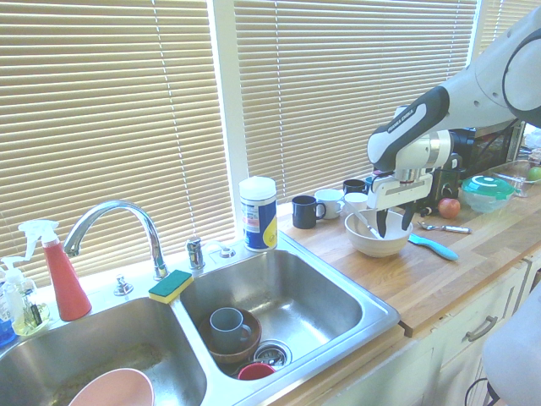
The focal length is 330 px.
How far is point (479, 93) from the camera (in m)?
0.491
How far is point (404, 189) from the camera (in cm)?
86.5
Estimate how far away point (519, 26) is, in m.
0.420
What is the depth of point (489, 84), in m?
0.470
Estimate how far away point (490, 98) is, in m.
0.482
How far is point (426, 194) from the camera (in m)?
0.908
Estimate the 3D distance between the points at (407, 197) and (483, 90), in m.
0.423
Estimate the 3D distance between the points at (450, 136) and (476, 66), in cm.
23.0
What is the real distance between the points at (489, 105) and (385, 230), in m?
0.463
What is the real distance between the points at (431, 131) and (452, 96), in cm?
7.1
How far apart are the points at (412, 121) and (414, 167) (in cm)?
15.7
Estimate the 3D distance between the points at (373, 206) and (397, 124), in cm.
25.6
